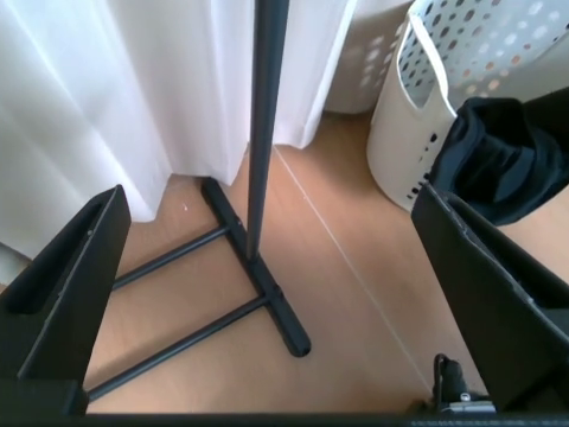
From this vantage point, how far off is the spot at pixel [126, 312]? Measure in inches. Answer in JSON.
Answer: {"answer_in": 28.8}
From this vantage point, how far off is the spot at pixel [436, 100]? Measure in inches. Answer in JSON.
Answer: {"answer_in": 22.5}
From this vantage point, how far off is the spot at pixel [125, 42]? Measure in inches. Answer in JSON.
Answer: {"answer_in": 19.6}
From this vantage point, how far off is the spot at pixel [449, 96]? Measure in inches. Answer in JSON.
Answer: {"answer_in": 38.3}
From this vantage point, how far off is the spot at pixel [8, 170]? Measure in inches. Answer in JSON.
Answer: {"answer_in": 19.8}
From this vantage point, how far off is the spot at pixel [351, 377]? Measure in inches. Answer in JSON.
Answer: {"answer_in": 29.0}
